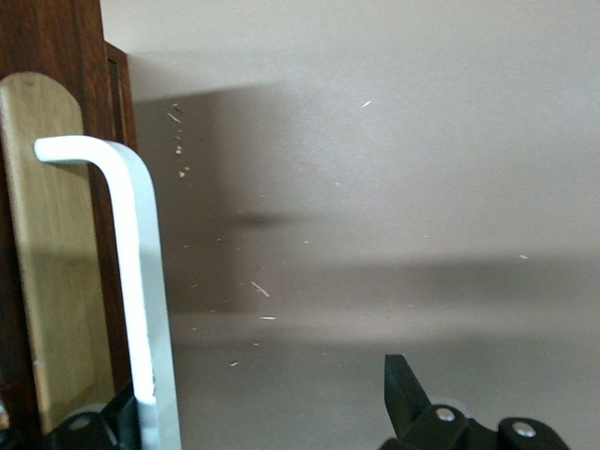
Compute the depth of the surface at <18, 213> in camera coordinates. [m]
It's roughly 0.113 meters from the lens.
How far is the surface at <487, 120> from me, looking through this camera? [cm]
Estimated at 23.1 centimeters.
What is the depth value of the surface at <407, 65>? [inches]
The surface at <407, 65> sits about 9.3 inches away.
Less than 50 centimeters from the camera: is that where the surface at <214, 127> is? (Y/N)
Y.
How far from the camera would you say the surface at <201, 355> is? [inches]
Estimated at 11.4 inches.
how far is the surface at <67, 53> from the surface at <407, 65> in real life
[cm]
It's about 19.0 centimeters.
